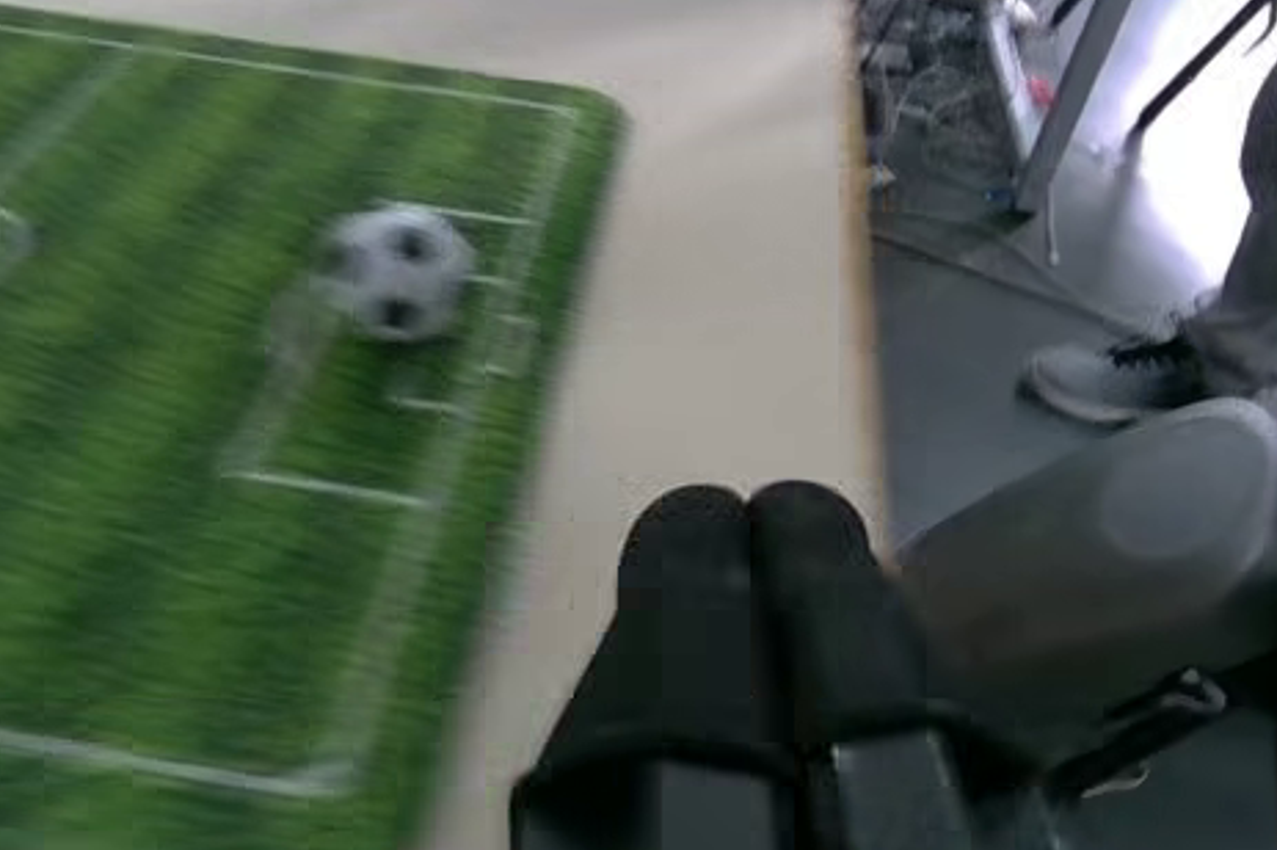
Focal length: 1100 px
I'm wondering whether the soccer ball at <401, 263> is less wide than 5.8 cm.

yes

